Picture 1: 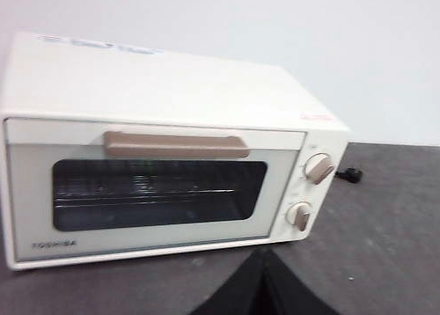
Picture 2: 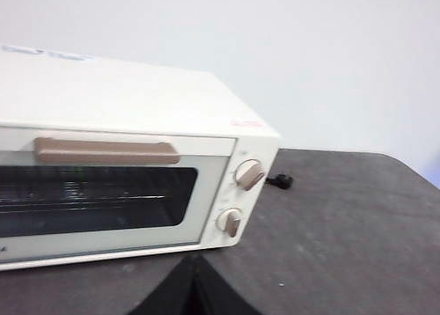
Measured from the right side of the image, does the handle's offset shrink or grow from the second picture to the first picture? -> shrink
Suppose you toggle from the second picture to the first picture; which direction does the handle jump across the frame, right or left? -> right
